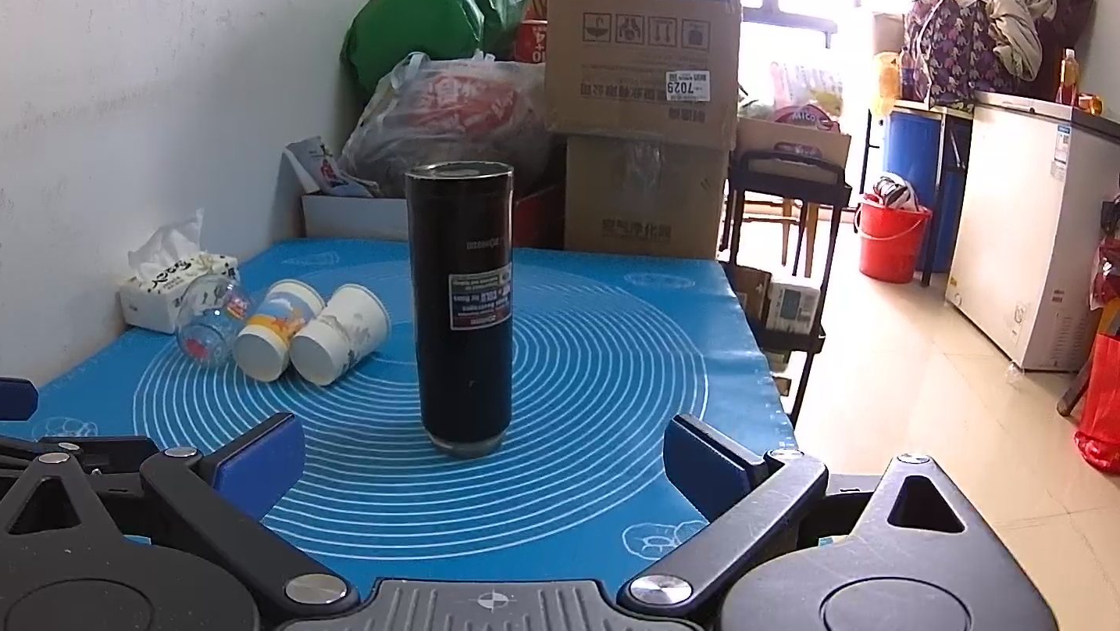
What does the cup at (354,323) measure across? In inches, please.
About 2.1 in
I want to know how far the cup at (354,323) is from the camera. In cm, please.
About 50.3 cm
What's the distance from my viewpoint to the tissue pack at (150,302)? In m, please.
About 0.574 m
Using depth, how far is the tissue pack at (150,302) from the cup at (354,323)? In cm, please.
About 27.3 cm
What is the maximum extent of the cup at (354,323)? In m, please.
About 0.099 m
